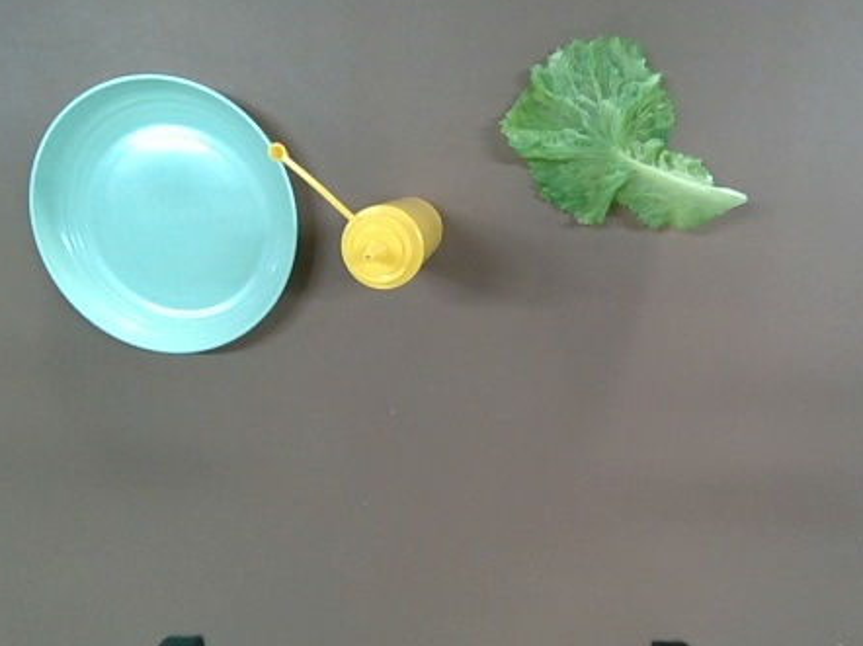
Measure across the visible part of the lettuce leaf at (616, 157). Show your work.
Real size ≈ 14.2 cm
Opposite edges: (547, 59), (664, 225)
Size in pixels = sqrt((664 - 547)^2 + (225 - 59)^2) = 203 px
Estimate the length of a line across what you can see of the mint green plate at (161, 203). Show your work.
Real size ≈ 19.9 cm
Opposite edges: (98, 85), (226, 342)
Size in pixels = sqrt((226 - 98)^2 + (342 - 85)^2) = 287 px
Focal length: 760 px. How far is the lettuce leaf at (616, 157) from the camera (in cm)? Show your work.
Depth = focal length * real size / size in pixels = 760 * 14.2 / 203 = 53.2 cm
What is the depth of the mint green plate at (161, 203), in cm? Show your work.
Depth = focal length * real size / size in pixels = 760 * 19.9 / 287 = 52.7 cm
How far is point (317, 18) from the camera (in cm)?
53.0
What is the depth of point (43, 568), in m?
0.656
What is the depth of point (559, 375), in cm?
59.1
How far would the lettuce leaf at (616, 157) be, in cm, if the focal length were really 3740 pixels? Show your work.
Depth = focal length * real size / size in pixels = 3740 * 14.2 / 203 = 261.6 cm
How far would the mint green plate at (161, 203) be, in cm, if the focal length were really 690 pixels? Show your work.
Depth = focal length * real size / size in pixels = 690 * 19.9 / 287 = 47.8 cm
